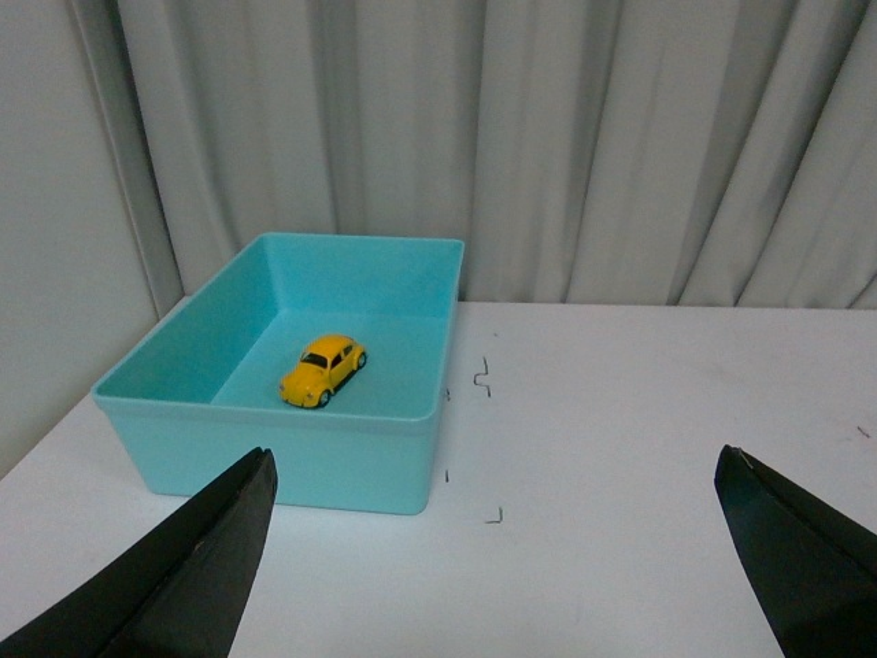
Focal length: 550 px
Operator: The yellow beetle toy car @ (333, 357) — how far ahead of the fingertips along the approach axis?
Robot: 353mm
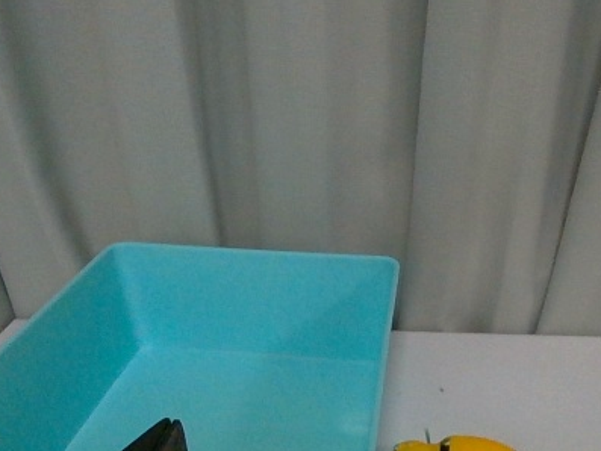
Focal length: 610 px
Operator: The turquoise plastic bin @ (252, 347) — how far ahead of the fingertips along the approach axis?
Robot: 364mm
